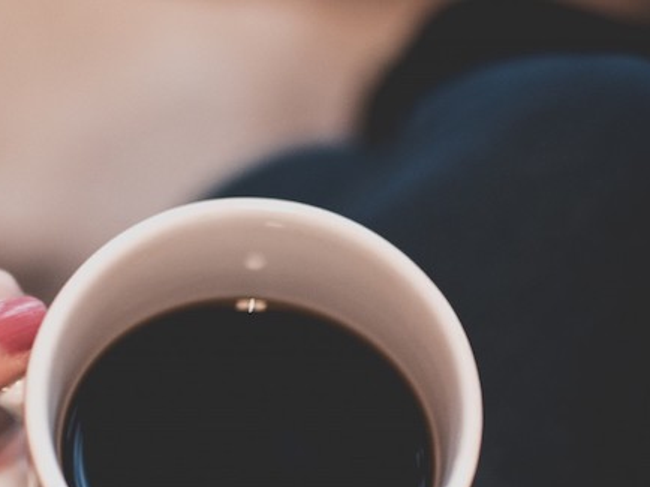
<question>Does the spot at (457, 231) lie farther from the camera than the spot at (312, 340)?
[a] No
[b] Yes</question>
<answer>[b]</answer>
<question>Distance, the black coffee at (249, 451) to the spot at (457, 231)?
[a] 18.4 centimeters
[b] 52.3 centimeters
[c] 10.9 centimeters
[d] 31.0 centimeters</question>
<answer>[c]</answer>
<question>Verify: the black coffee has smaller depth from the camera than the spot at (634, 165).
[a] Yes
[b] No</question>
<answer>[a]</answer>
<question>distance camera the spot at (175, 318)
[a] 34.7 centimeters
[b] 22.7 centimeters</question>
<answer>[a]</answer>
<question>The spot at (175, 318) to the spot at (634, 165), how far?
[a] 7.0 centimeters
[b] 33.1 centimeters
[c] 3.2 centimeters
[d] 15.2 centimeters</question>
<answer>[d]</answer>
